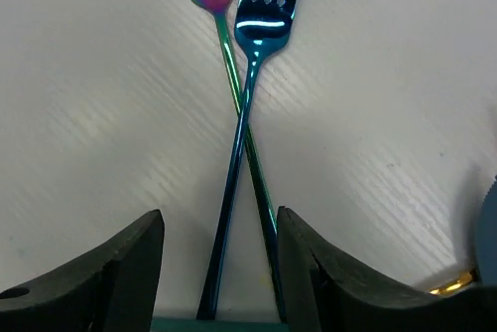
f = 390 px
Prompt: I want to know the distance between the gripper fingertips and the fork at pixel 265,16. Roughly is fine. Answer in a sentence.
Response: From the end effector fingertips to the fork at pixel 265,16 it is 3 inches.

